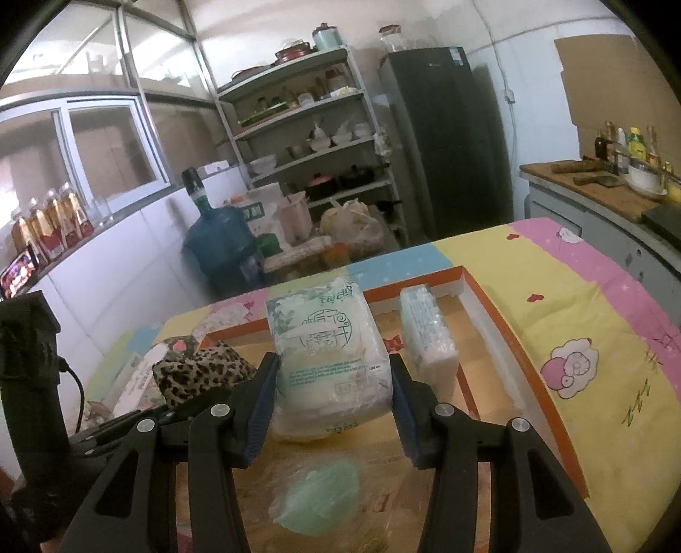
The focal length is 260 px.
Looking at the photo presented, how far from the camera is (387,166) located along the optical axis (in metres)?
1.69

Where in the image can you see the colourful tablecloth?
(574, 306)

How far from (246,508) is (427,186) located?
5.963 feet

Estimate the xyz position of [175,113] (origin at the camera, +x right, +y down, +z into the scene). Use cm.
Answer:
(-100.7, -111.9, 114.4)

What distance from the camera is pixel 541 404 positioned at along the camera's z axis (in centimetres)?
11.0

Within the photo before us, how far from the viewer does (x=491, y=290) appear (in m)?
0.24

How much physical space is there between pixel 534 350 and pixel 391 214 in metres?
1.86

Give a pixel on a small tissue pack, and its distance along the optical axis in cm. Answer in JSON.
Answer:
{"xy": [426, 331], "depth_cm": 15.4}

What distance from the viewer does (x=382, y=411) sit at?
0.324 feet

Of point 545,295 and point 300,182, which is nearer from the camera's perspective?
point 545,295

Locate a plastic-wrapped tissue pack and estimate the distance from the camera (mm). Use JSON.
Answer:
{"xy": [327, 340], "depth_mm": 114}

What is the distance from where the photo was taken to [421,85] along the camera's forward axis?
1.19 meters

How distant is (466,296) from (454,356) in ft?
0.38

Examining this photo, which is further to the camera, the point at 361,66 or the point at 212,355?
the point at 361,66

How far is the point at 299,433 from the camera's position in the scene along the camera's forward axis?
0.334ft

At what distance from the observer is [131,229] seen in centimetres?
64.9

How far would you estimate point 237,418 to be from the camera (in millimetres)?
72

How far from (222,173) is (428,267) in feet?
4.99

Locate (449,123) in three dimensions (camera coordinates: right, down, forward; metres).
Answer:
(0.741, -1.090, 1.333)

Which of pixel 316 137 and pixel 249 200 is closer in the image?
pixel 249 200
